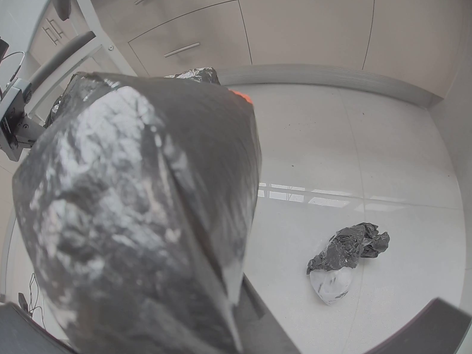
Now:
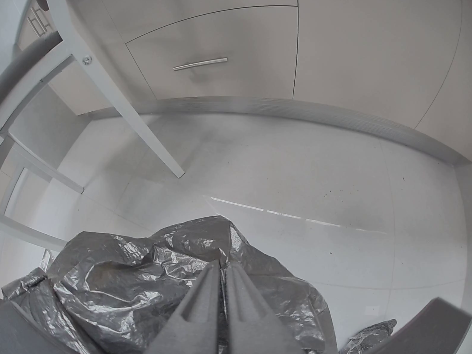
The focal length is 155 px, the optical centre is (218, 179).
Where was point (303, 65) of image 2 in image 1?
[252, 37]
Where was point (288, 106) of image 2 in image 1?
[254, 72]
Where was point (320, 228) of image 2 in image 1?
[281, 149]
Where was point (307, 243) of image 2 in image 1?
[272, 160]
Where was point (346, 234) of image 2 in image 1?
[306, 152]
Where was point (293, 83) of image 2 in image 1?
[249, 51]
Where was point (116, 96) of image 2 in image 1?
[128, 69]
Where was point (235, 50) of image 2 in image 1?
[204, 36]
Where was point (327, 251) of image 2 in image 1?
[290, 164]
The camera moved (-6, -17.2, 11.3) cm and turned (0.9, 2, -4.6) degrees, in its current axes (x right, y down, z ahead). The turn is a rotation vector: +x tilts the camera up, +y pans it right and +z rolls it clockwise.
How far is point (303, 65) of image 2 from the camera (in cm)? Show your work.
Same point in image 1: (252, 37)
Lens distortion: too large to triangulate
Depth ≈ 26.2 cm
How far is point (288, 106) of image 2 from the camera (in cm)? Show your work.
Same point in image 1: (254, 72)
Lens distortion: too large to triangulate
Depth ≈ 42.2 cm
